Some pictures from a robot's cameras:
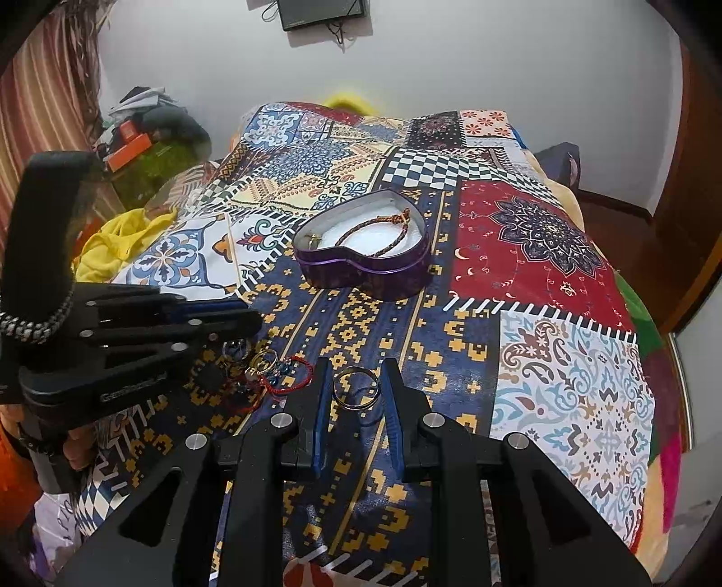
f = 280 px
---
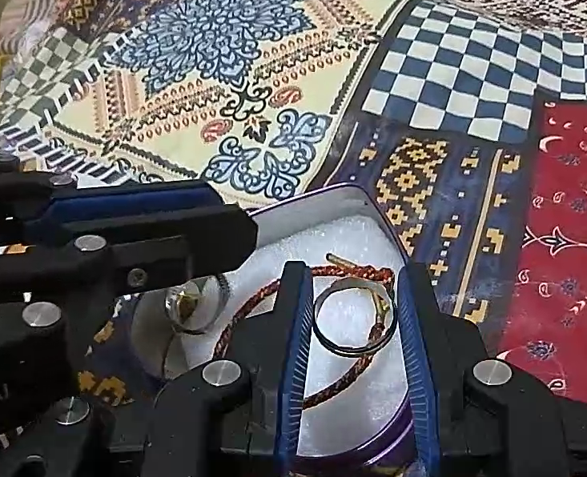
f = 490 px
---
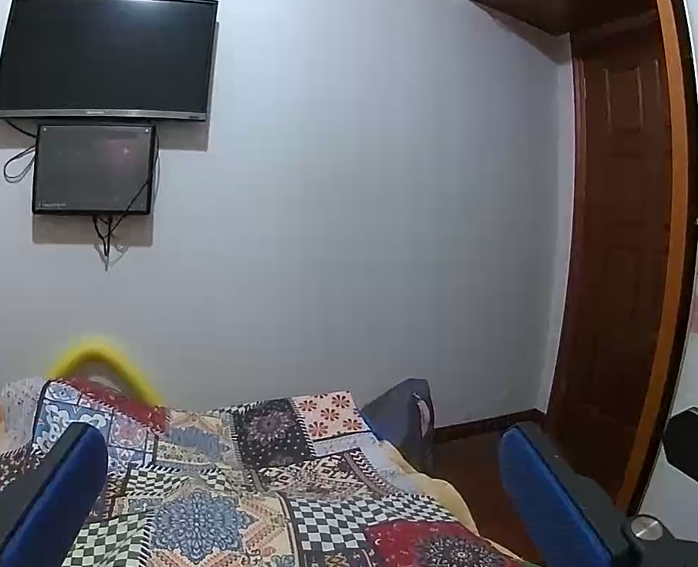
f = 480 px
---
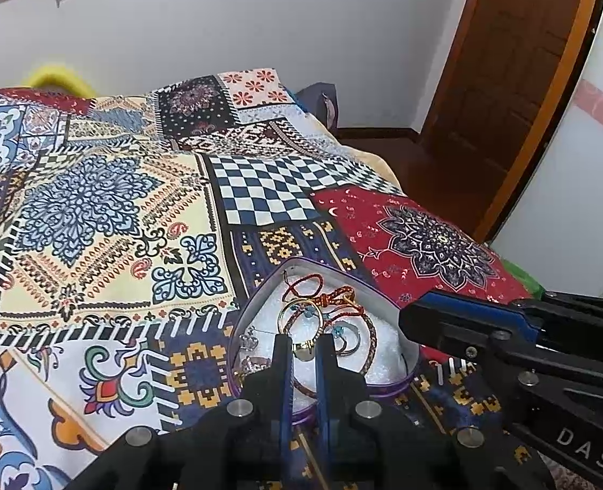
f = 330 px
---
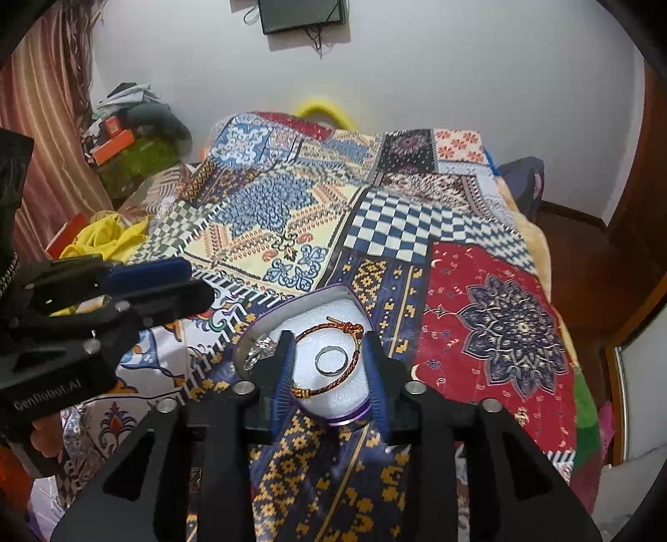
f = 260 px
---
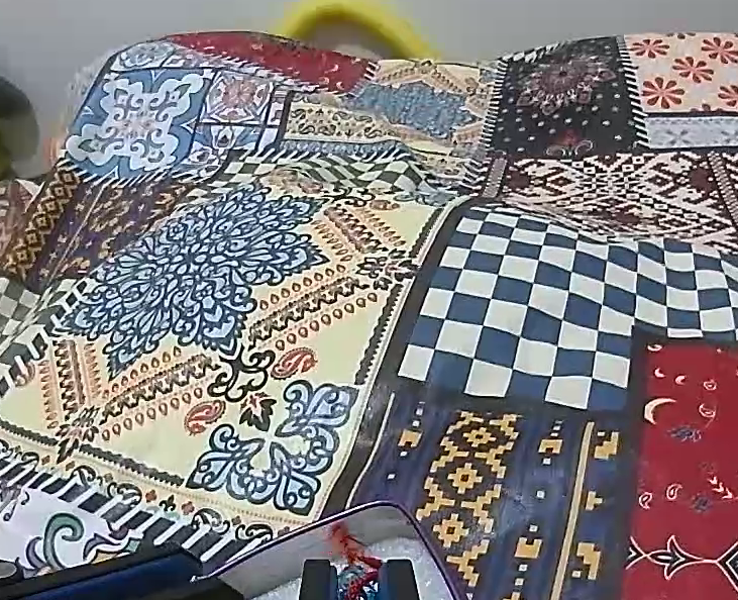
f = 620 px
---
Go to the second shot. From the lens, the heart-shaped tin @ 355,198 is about 18 cm away.
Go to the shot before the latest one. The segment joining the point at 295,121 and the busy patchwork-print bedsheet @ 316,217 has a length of 50 cm.
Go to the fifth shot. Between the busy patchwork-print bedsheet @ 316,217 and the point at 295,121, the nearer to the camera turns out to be the busy patchwork-print bedsheet @ 316,217.
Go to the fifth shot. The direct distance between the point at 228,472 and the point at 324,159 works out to 53 cm.
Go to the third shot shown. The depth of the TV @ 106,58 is 124 cm.
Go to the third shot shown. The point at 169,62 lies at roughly 133 cm from the camera.
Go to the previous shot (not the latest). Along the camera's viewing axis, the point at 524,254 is 27 cm out.
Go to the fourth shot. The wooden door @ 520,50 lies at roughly 121 cm from the camera.
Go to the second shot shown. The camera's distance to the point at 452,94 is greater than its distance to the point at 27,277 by 15 cm.
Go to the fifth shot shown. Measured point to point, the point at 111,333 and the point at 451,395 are 19 cm apart.
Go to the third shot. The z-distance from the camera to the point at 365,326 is 182 cm.
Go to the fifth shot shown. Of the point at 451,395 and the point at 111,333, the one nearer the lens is the point at 111,333.
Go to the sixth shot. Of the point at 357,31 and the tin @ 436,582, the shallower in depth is the tin @ 436,582.
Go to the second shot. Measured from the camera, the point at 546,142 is 20 cm away.
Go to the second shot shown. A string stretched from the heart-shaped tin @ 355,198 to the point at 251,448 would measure 12 cm.
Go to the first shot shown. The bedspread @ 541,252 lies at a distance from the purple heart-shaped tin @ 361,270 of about 14 cm.
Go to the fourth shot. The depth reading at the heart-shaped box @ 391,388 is 14 cm.
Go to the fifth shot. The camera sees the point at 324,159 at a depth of 50 cm.
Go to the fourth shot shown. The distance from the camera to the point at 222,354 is 18 cm.
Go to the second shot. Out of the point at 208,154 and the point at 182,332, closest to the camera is the point at 182,332.
